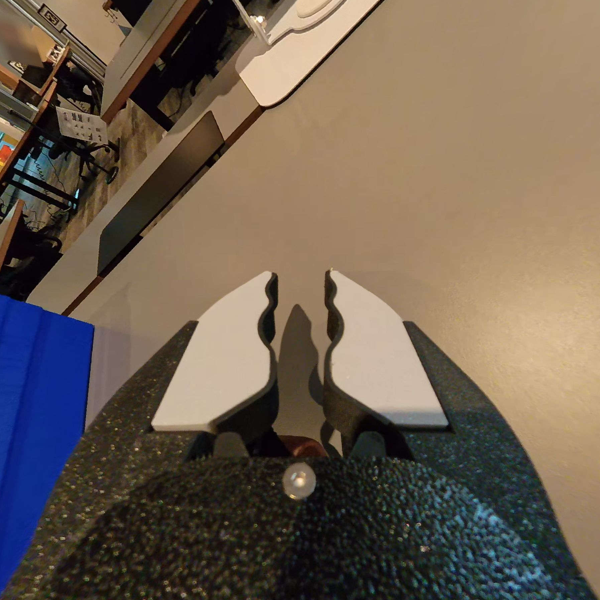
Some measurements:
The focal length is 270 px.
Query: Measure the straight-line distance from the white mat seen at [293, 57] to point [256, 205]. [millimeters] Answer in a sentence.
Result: A straight line from the white mat seen at [293, 57] to point [256, 205] would be 168 mm long.
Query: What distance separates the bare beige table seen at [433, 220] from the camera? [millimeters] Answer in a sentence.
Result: The bare beige table seen at [433, 220] appears at a camera distance of 142 mm.
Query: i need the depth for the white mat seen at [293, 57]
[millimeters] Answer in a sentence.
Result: The distance from the camera to the white mat seen at [293, 57] is 268 mm.
